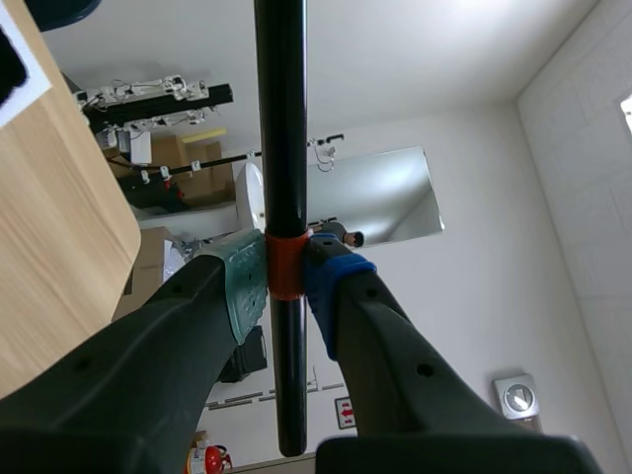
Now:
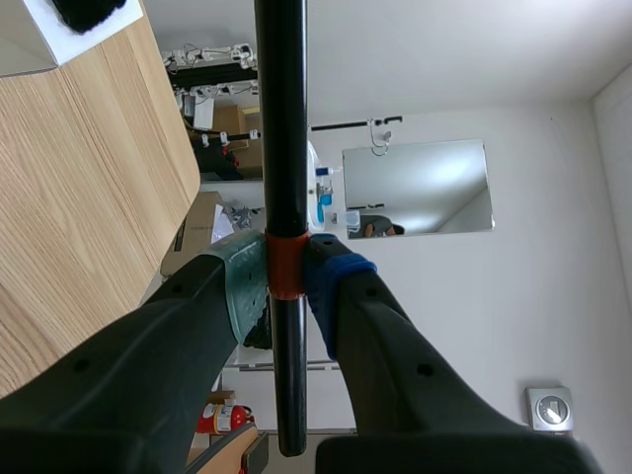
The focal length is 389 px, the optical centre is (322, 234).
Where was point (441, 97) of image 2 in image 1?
[379, 109]
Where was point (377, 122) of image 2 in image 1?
[320, 142]
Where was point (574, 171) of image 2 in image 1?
[508, 168]
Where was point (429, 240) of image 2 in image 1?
[383, 249]
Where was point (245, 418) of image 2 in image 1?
[220, 458]
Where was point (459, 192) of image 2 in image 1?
[407, 199]
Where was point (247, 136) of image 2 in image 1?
[189, 168]
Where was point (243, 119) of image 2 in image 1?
[184, 150]
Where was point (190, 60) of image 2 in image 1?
[119, 96]
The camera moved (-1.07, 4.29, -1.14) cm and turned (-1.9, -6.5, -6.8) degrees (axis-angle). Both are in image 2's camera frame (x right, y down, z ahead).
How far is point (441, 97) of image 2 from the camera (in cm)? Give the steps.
Match in image 1: (379, 109)
Lens distortion: small
Corrected for the turn = (379, 109) rotated by (1.9, 6.5, 6.8) degrees = (442, 102)
Shift in y = 102 − 97 = 5 px, too small to triangulate
Depth by eye ≈ 246.4 cm
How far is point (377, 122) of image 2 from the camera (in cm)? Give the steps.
Match in image 1: (320, 142)
Lens distortion: small
Corrected for the turn = (320, 142) rotated by (1.9, 6.5, 6.8) degrees = (376, 131)
Shift in y = 131 − 122 = 9 px, too small to triangulate
Depth by eye ≈ 185.2 cm
